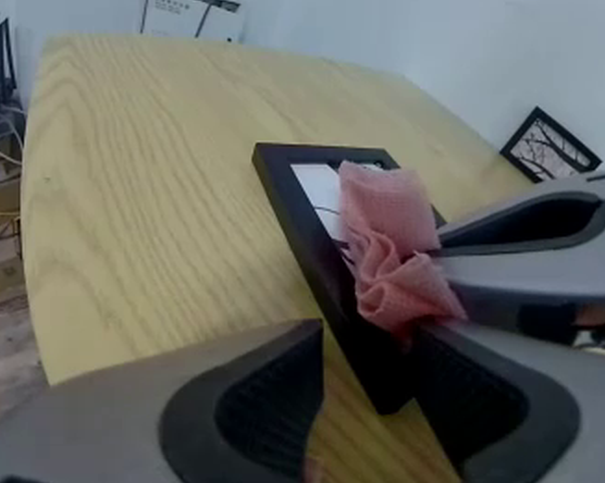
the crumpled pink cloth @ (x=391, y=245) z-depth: 117 millimeters
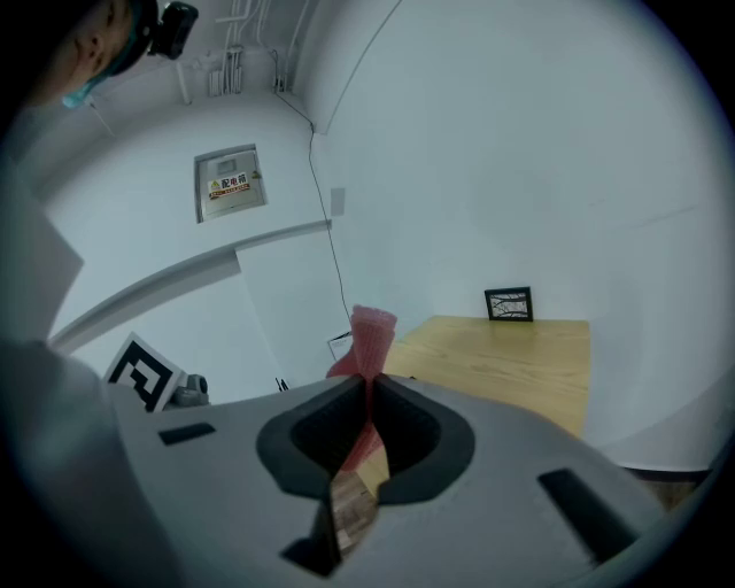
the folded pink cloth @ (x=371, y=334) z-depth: 107 millimeters
